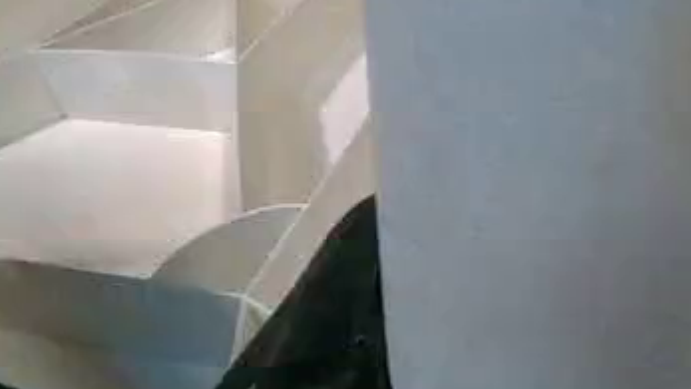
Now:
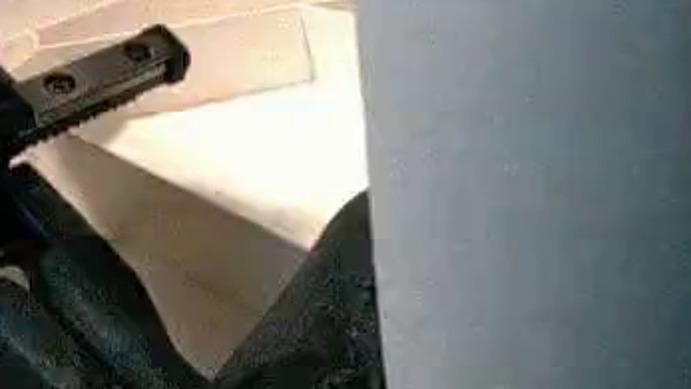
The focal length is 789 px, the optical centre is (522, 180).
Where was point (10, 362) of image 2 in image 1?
out of view
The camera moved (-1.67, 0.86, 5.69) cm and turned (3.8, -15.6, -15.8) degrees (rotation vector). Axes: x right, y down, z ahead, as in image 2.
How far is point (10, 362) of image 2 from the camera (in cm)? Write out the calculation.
Same point in image 1: out of view, so can't triangulate
Depth ≈ 16.2 cm
